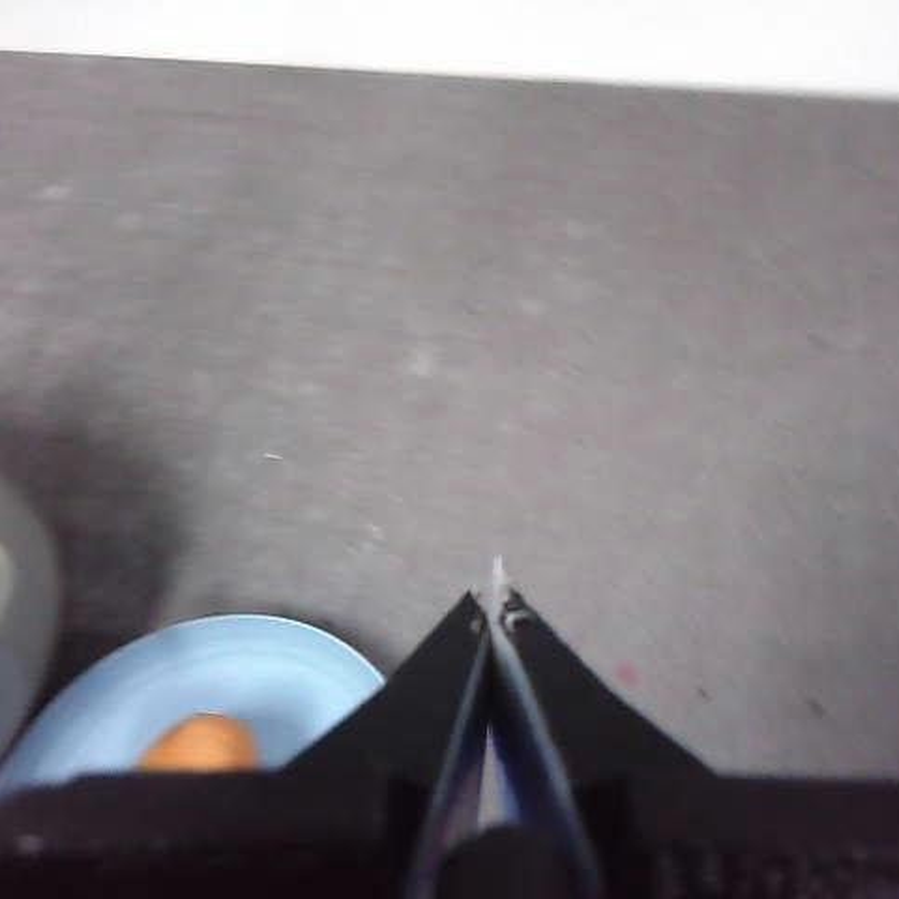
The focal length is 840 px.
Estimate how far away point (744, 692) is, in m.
0.411
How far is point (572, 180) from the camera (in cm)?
64.6
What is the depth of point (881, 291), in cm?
55.9
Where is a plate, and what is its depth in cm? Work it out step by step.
Position in the image: (272, 673)
Opposite edges: (37, 718), (378, 674)
Size in pixels = √((378 - 37)² + (718 - 674)²) = 344 px
Real size ≈ 16.0 cm
Depth = focal length × real size / size in pixels = 840 × 16.0 / 344 = 39.1 cm
